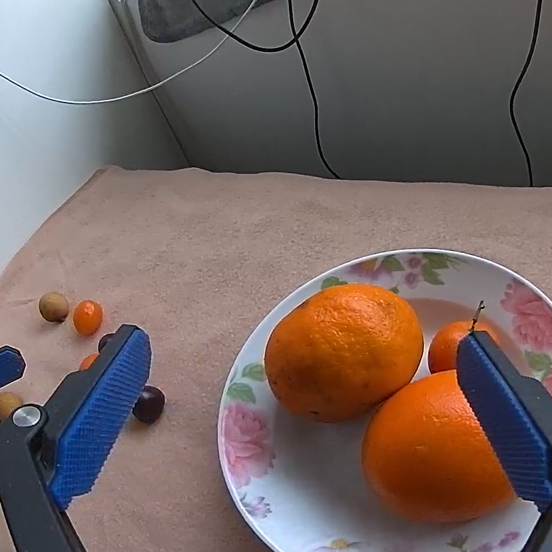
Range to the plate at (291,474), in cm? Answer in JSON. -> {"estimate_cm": 16.9}
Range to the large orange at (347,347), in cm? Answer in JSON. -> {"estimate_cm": 15.3}
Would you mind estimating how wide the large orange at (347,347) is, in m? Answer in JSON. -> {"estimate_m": 0.071}
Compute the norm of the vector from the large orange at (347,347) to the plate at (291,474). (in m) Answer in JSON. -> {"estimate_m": 0.077}
